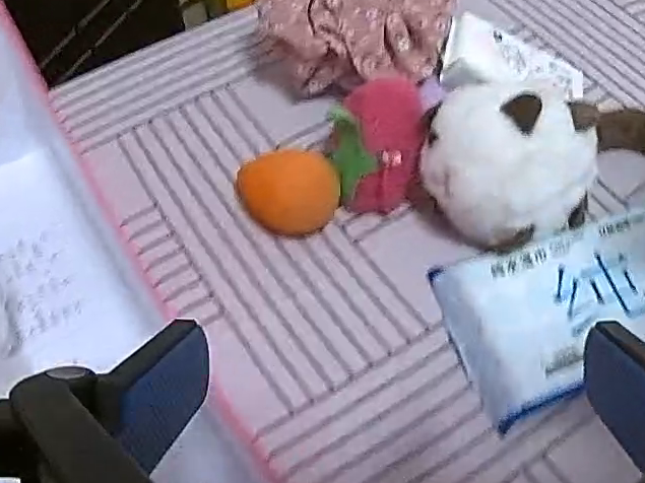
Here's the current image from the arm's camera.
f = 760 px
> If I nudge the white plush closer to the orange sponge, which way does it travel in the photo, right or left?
left
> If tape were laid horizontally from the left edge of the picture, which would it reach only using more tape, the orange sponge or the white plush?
the white plush
